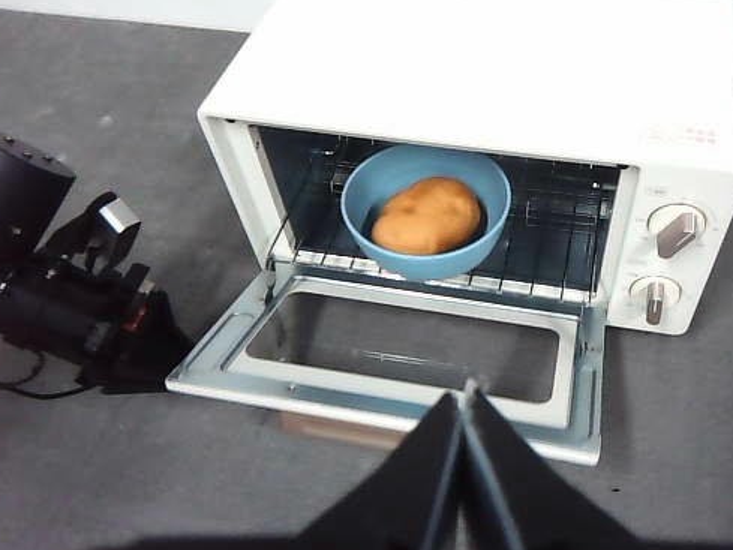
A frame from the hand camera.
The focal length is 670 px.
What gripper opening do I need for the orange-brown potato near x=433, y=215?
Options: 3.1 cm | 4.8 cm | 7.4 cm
7.4 cm
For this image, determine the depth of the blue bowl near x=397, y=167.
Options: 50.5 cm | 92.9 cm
50.5 cm
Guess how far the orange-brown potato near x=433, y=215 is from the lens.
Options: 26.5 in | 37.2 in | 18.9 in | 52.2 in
18.9 in
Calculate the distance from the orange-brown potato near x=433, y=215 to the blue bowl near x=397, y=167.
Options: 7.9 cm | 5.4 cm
5.4 cm
